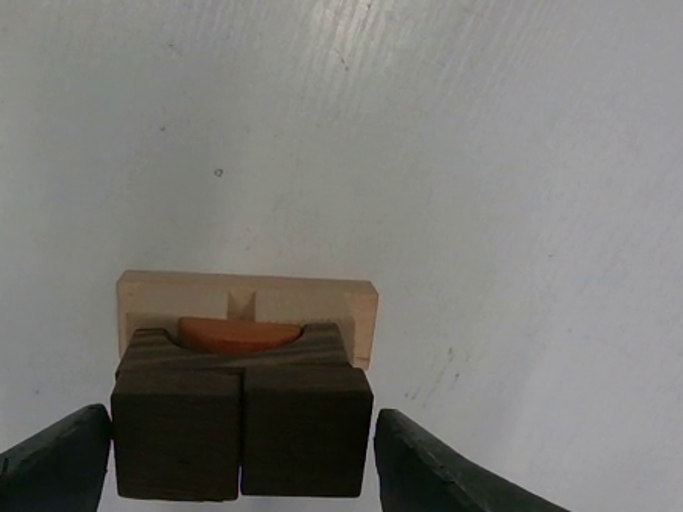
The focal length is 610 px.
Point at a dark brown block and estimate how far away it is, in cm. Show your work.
Location: (305, 412)
Edges: (306, 366), (306, 495)
Span in pixels = 495 - 366 = 129 px
Actual span ~ 3.2 cm
Distance = focal length * actual span / span in pixels = 610 * 3.2 / 129 = 15.1 cm
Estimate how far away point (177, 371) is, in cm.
15.0
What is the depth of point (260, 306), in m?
0.19
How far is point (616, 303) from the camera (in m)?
0.23
